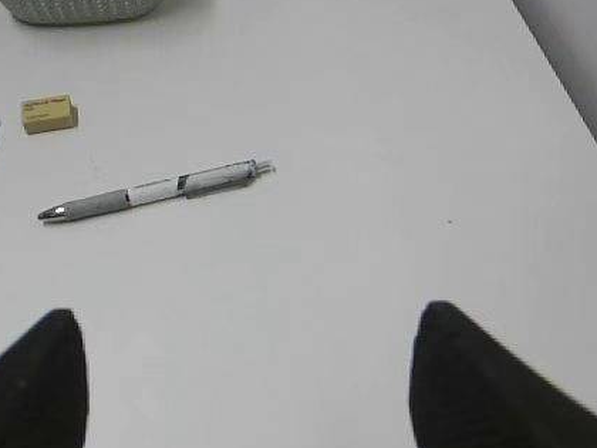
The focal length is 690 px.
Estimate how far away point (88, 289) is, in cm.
39.1
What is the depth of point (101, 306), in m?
0.384
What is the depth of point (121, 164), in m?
0.447
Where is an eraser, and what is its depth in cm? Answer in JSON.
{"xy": [51, 113], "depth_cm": 46.2}
